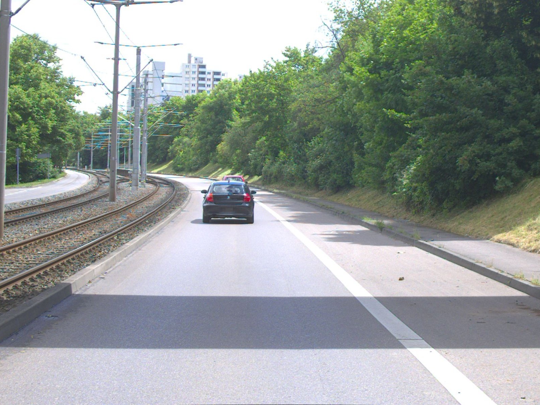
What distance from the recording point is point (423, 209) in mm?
39255

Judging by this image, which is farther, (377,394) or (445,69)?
(445,69)

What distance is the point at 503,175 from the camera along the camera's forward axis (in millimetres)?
32607

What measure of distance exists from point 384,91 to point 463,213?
10902 mm

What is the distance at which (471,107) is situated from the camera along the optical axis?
109 feet

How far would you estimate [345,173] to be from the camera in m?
65.7

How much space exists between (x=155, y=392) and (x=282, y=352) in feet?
7.81

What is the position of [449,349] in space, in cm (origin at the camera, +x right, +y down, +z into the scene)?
(171, 139, 1102)

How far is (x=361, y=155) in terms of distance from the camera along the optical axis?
62061 millimetres

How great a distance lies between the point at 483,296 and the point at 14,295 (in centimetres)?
651

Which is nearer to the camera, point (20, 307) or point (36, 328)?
point (36, 328)

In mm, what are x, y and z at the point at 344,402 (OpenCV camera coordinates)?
(533, 1419, 8251)

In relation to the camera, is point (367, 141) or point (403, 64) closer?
point (403, 64)

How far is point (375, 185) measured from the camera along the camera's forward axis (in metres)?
52.8

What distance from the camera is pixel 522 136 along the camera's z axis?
3089cm

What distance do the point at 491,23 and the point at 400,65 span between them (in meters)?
10.5

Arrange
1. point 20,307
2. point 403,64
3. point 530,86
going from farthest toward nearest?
point 403,64
point 530,86
point 20,307

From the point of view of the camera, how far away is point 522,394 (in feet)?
28.6

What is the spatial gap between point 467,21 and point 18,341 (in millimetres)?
26440

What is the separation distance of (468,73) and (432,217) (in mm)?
5259

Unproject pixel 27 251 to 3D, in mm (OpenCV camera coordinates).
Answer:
(-5196, 1048, 24797)

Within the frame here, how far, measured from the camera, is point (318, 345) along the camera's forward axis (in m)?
11.1

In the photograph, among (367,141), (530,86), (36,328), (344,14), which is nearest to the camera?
(36,328)
